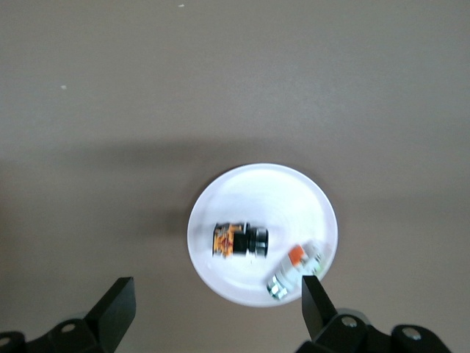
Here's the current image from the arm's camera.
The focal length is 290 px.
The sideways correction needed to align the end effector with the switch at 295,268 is 0.083 meters to the right.
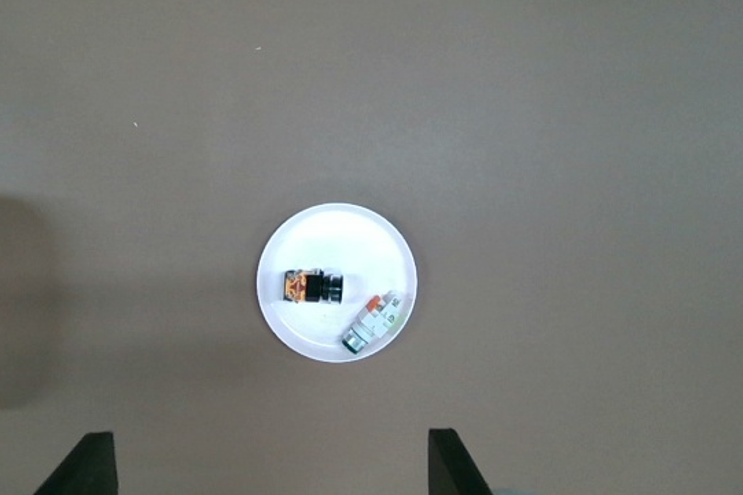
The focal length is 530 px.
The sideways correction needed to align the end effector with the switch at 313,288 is 0.023 meters to the right.
